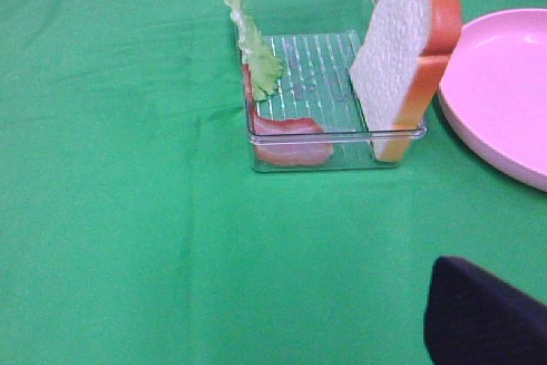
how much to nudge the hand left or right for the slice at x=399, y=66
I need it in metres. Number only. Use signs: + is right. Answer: 0.144
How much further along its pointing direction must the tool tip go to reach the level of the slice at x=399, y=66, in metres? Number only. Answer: 0.294
